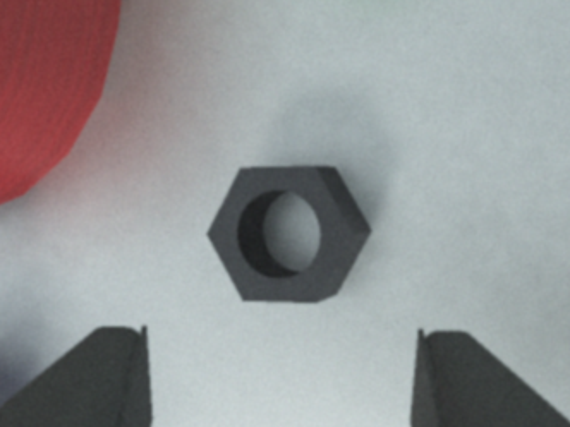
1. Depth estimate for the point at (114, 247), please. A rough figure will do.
The distance between the lens and the point at (114, 247) is 20 centimetres.
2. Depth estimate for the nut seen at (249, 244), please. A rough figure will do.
The distance between the lens and the nut seen at (249, 244) is 18 centimetres.
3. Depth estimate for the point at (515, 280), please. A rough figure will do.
The distance between the lens and the point at (515, 280) is 17 centimetres.
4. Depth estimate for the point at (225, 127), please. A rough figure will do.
The distance between the lens and the point at (225, 127) is 19 centimetres.
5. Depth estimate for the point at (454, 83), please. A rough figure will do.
The distance between the lens and the point at (454, 83) is 17 centimetres.
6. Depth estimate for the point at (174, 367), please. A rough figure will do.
The distance between the lens and the point at (174, 367) is 20 centimetres.
